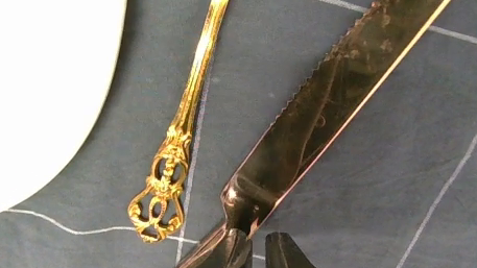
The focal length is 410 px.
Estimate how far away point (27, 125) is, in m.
0.126
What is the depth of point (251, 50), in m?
0.119
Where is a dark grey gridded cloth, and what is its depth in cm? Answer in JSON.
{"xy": [456, 190], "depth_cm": 14.4}
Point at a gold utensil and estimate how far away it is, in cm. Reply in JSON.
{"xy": [168, 174], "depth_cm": 14.3}
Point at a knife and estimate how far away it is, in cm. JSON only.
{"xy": [377, 43], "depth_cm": 11.3}
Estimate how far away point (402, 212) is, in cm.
15.1
